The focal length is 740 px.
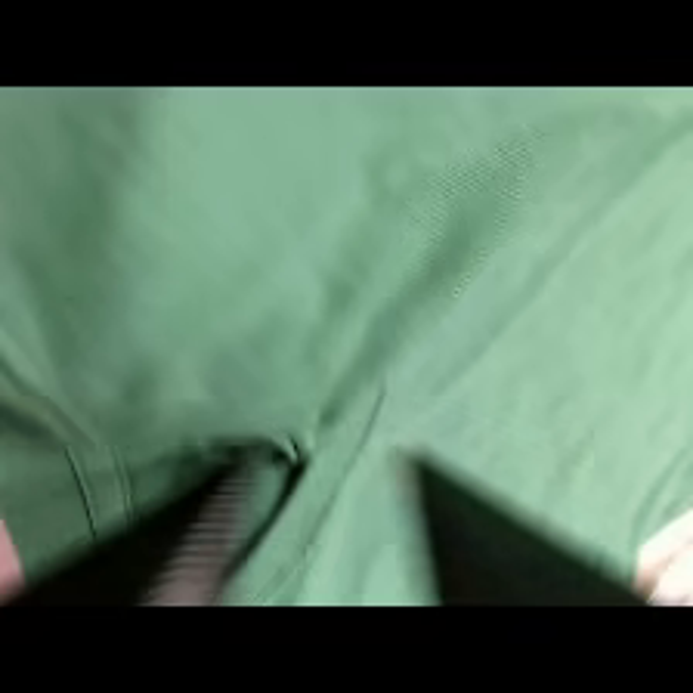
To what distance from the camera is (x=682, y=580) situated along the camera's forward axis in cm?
46.0
